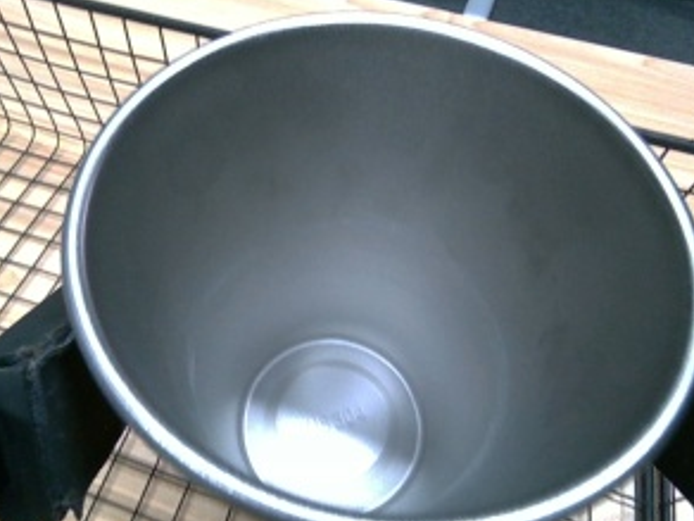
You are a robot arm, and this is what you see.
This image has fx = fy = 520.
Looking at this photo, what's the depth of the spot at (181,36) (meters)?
The camera is 0.278 m from the spot at (181,36).
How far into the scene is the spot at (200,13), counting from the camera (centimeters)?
It's 28.9 cm away.
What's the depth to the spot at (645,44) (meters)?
It's about 1.405 m away.
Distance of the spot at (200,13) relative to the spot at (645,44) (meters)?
~1.478 m
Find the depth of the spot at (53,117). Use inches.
Looks like 8.6 in.
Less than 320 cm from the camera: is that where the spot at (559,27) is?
Yes.
